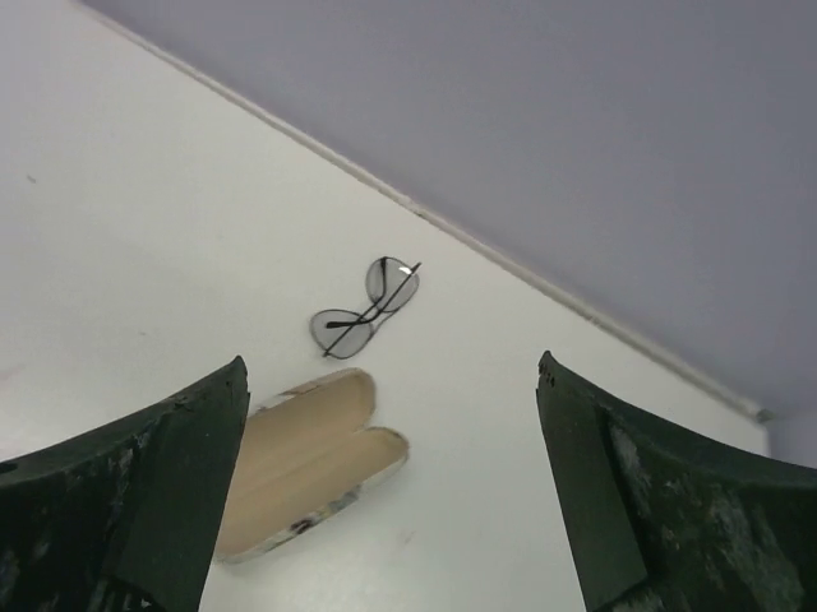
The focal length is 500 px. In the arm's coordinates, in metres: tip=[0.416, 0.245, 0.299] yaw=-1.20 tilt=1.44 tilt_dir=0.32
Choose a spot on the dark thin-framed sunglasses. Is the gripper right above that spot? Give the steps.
Dark thin-framed sunglasses: at (393, 286)
Going straight down, the gripper lands at: (289, 516)
Error right in the image ~ 0.080 m
Error up in the image ~ 0.226 m
Image right, in the arm's axes = (cos(yaw), sin(yaw)) = (cos(-1.20), sin(-1.20)) = (0.362, -0.932)
Image up, in the arm's axes = (-sin(yaw), cos(yaw)) = (0.932, 0.362)
Move = error right * image right + error up * image up = 0.080 * (0.362, -0.932) + 0.226 * (0.932, 0.362) = (0.240, 0.007) m
Goal = tip + move = (0.416, 0.245) + (0.240, 0.007) = (0.656, 0.252) m
Length of the move = sqrt(0.240**2 + 0.007**2) = 0.240 m
Lined up (within 0.02 m)? 0.240 >= 0.02, so no
